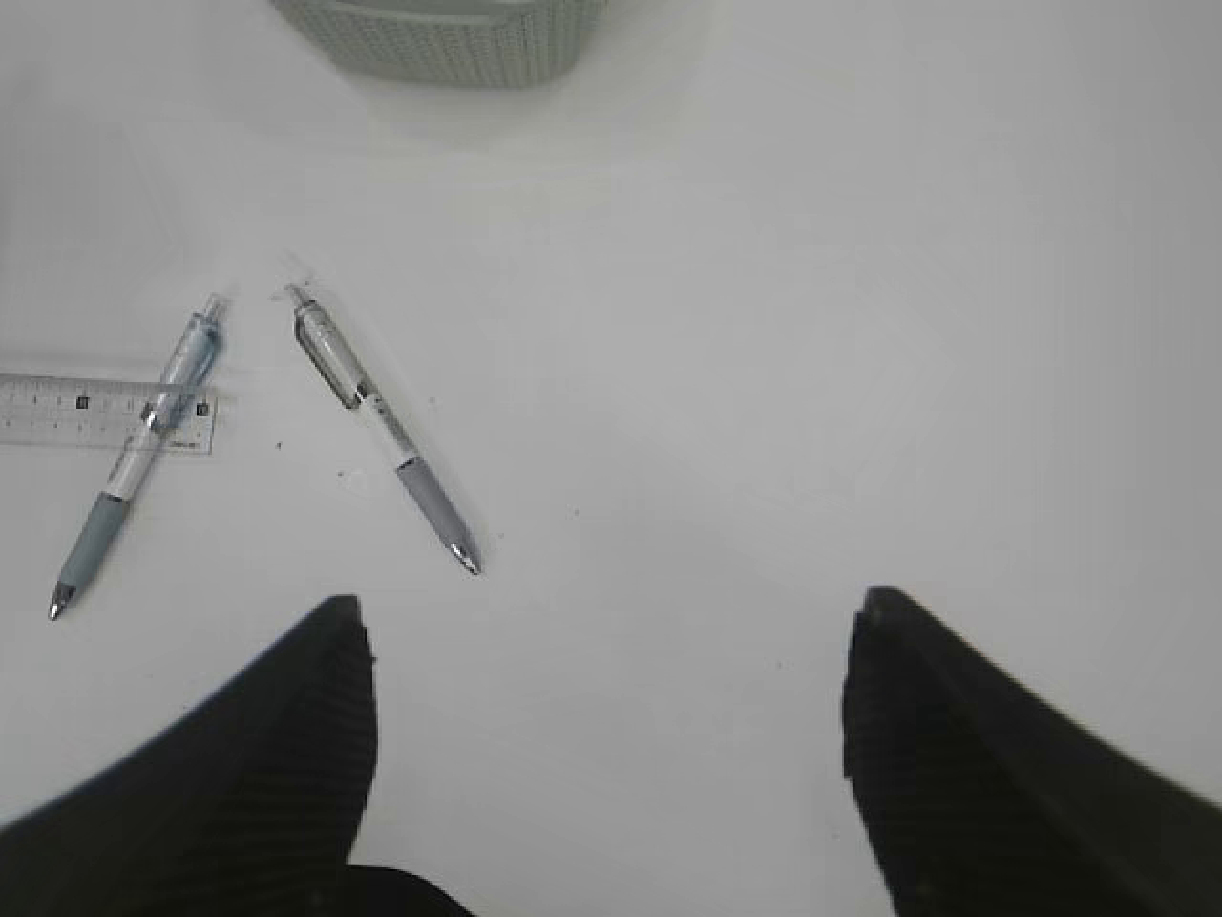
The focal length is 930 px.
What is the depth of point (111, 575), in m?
0.398
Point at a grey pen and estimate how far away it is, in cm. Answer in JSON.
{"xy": [319, 339], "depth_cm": 40.4}
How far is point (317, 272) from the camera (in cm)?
41.6
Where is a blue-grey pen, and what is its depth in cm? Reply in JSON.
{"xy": [197, 352], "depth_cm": 41.0}
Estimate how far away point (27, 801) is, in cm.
38.7
